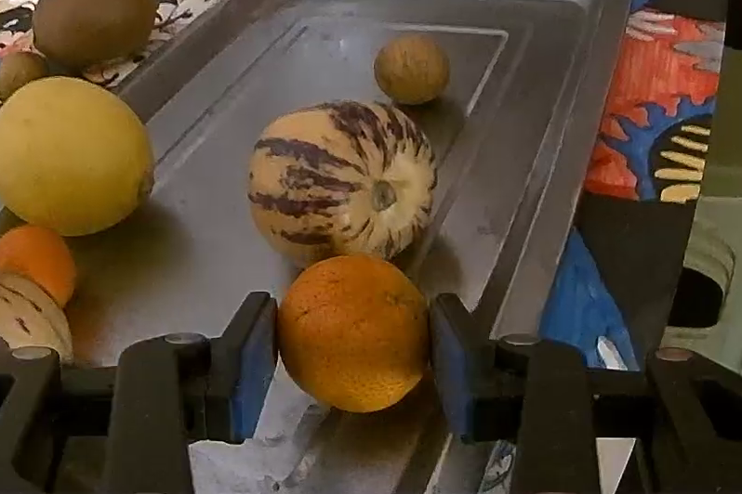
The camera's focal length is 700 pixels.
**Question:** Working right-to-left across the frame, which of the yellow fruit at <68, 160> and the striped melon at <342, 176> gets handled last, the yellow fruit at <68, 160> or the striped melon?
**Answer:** the yellow fruit

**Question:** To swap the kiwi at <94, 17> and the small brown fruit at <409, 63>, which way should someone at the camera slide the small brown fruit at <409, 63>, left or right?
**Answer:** left

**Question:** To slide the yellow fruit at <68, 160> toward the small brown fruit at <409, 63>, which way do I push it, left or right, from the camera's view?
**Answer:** right

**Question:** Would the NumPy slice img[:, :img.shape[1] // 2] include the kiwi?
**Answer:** yes

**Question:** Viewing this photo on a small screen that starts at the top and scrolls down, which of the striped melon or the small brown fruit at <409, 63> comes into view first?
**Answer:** the small brown fruit

